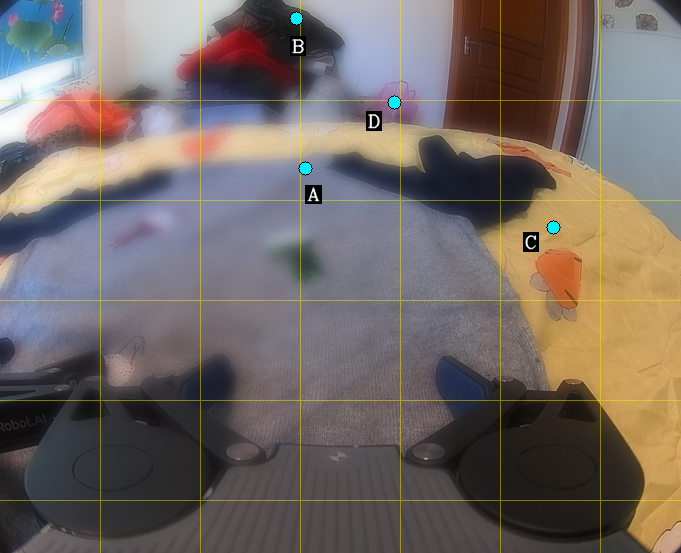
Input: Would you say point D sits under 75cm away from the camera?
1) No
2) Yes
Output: 1
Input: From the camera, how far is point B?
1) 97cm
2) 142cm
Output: 2
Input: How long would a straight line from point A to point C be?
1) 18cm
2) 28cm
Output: 2
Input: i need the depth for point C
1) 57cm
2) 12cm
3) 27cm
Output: 3
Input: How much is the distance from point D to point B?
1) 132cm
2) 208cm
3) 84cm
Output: 3
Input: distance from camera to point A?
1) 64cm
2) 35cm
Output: 2
